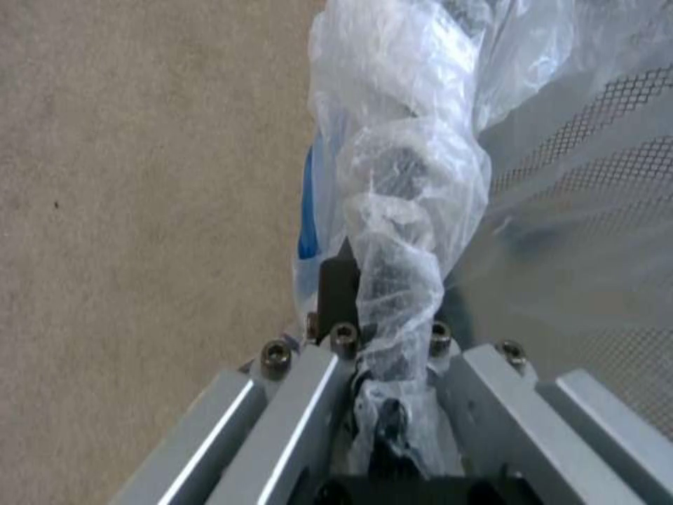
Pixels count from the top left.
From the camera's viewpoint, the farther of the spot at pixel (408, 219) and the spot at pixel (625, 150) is the spot at pixel (625, 150).
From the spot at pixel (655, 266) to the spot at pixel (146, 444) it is 17 inches.
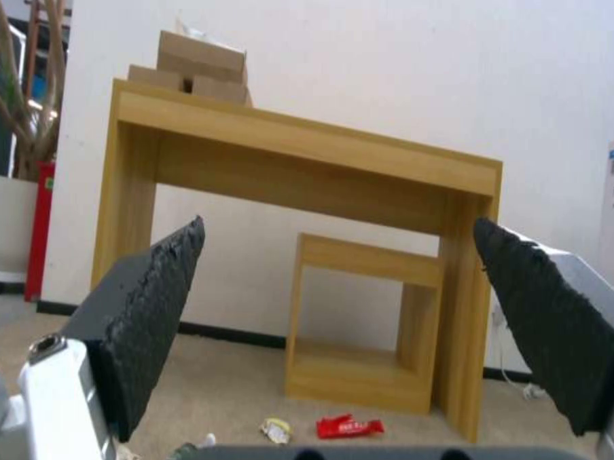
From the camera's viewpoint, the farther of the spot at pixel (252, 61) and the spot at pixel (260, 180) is the spot at pixel (252, 61).
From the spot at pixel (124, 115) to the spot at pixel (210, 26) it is 32 inches.
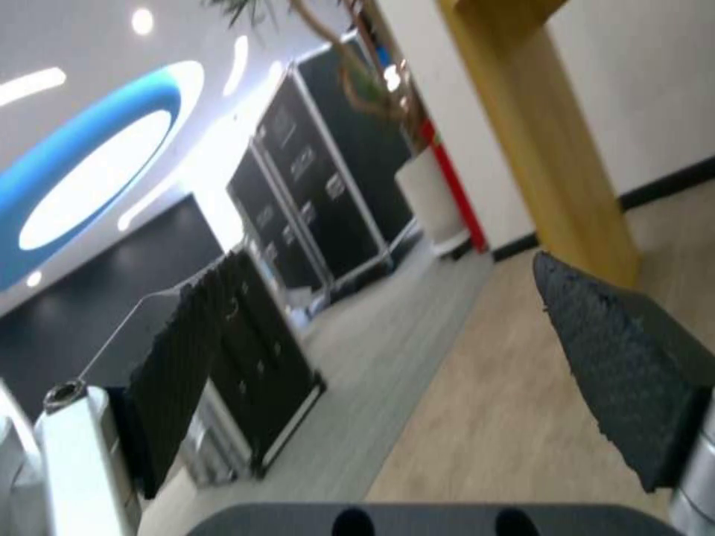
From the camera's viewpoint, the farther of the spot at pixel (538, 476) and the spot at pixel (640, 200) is the spot at pixel (640, 200).
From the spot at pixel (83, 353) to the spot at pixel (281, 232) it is 120 inches.
